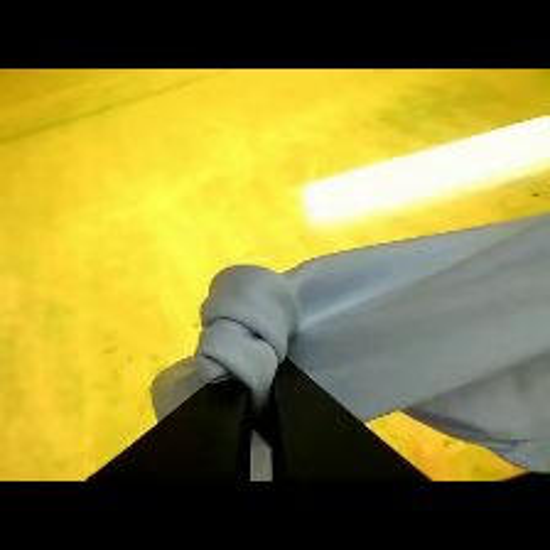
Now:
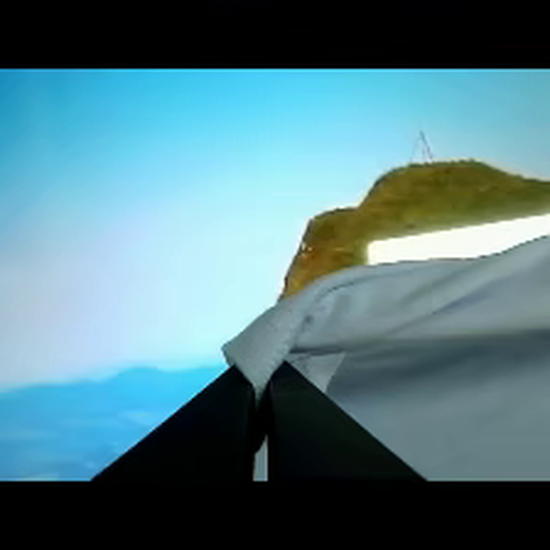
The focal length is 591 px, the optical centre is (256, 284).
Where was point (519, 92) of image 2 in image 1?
out of view
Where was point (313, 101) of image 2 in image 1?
out of view
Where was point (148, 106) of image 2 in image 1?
out of view
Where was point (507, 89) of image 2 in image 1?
out of view
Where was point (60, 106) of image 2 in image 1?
out of view
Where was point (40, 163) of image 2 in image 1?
out of view
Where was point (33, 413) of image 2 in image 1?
out of view
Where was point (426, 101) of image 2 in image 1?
out of view
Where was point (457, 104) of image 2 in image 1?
out of view
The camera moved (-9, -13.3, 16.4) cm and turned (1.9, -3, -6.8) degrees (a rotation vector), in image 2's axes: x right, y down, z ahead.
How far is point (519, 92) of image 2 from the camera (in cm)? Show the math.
Same point in image 1: out of view, so can't triangulate
Depth by eye ≈ 37.5 cm
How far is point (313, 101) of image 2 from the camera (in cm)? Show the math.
Same point in image 1: out of view, so can't triangulate
Depth by eye ≈ 38.8 cm
